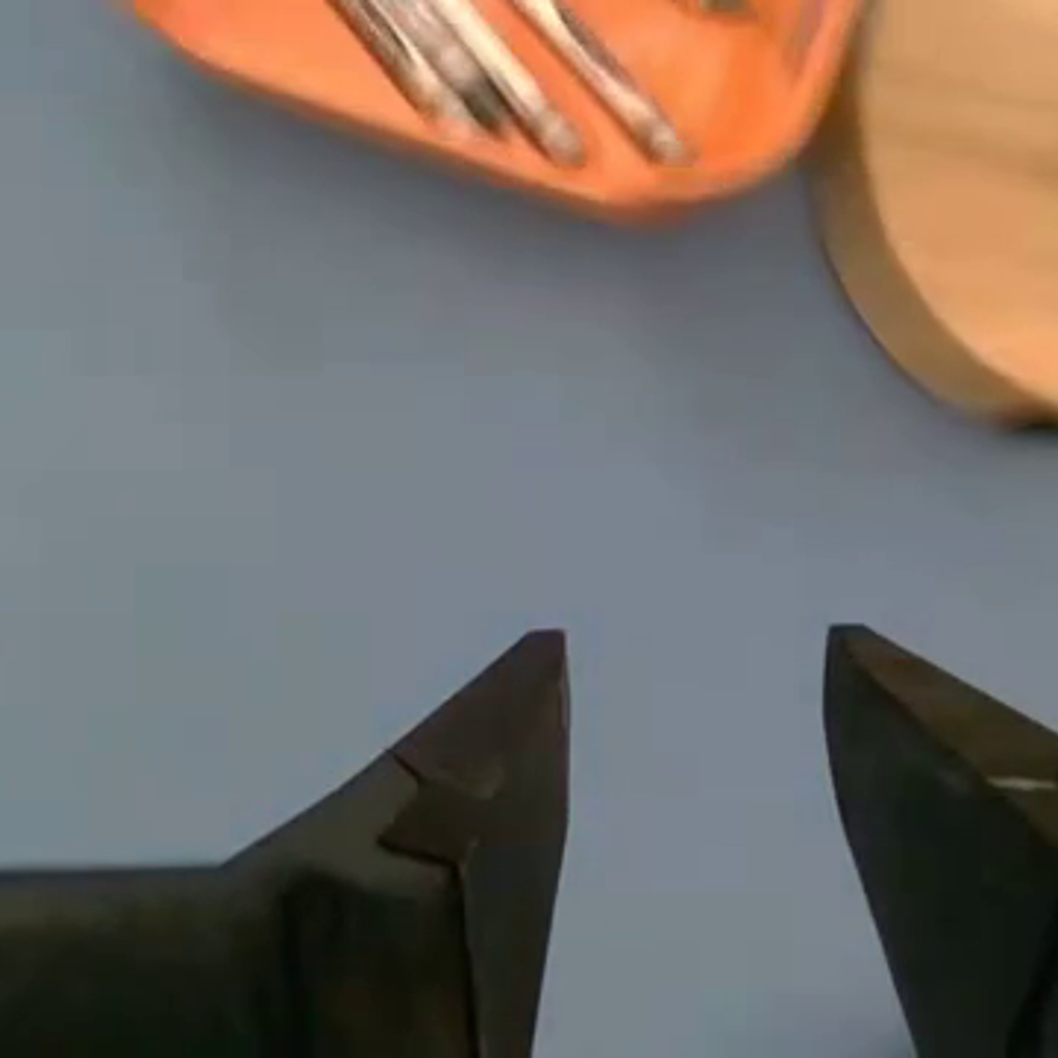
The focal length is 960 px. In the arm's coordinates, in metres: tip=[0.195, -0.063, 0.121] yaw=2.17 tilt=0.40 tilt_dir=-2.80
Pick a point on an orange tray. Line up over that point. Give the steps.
Orange tray: at (739, 72)
Spot straight below the gripper: (594, 617)
Offset right in the picture ≈ 0.034 m
Offset up in the picture ≈ 0.133 m
Picture right, in the arm's axes = (cos(yaw), sin(yaw)) = (cos(2.17), sin(2.17)) = (-0.564, 0.826)
Picture up, in the arm's axes = (-sin(yaw), cos(yaw)) = (-0.826, -0.564)
Move = offset right * picture right + offset up * picture up = 0.034 * (-0.564, 0.826) + 0.133 * (-0.826, -0.564) = (-0.129, -0.047) m
Target = tip + move = (0.195, -0.063) + (-0.129, -0.047) = (0.066, -0.110) m
Distance to move = sqrt((-0.129)^2 + (-0.047)^2) = 0.137 m
Already lined up (within 0.02 m)? 0.137 >= 0.02, so no
